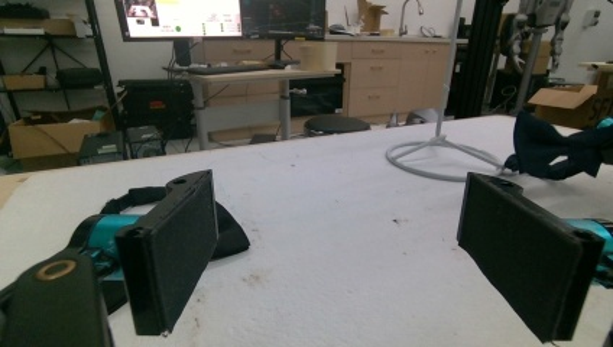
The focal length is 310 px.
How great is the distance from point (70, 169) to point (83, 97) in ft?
8.712

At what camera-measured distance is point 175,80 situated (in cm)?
243.4

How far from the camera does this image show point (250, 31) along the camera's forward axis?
1.781 metres

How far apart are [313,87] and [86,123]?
1.735 meters

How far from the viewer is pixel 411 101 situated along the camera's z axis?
10.432 feet

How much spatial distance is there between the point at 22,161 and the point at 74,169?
222.4 cm

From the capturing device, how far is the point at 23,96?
2.340 meters

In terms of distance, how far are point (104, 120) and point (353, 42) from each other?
6.679 ft

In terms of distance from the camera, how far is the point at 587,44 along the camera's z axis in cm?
314.1

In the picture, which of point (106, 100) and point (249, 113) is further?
point (106, 100)

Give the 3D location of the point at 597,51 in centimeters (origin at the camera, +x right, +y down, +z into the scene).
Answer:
(287.8, -120.9, 309.1)

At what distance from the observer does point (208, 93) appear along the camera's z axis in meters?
2.451

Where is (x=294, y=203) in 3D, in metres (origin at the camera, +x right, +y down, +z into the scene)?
(-0.012, 0.027, 0.288)

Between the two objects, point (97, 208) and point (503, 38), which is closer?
point (97, 208)

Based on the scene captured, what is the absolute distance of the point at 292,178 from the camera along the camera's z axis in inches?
13.35

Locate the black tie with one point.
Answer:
[230,232]

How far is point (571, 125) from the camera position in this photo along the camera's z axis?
1.839 metres

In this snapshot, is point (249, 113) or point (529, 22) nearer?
point (249, 113)
